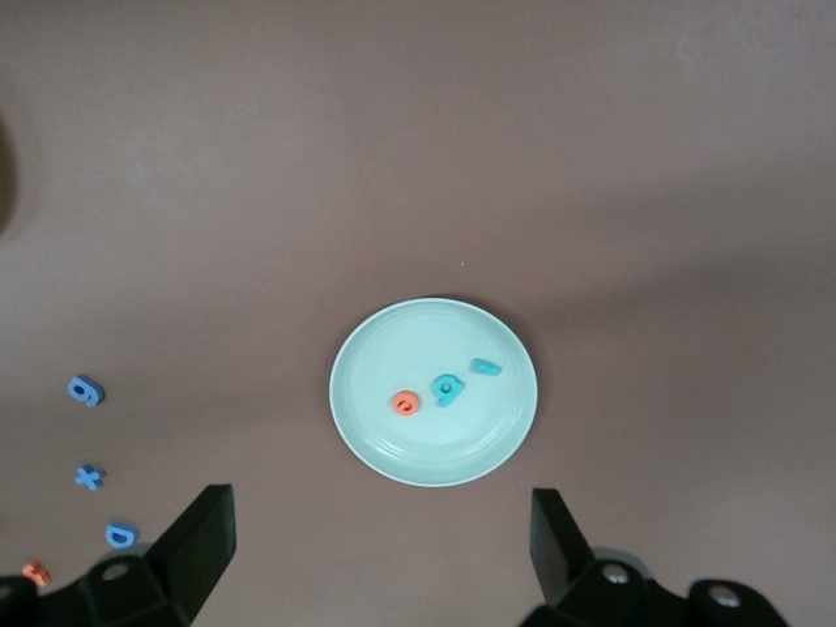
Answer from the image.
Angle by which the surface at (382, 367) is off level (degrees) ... 3 deg
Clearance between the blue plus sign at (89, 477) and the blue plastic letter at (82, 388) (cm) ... 8.1 centimeters
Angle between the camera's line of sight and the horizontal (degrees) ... 73 deg
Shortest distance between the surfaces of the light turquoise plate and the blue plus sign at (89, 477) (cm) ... 28.3 centimeters
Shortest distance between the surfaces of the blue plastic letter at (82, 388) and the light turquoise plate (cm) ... 24.6 centimeters
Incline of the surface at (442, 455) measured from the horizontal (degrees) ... 24 deg
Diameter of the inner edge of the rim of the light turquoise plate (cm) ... 18.8 centimeters
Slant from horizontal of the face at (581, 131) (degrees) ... 0 deg
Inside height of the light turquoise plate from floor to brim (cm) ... 2.1 centimeters
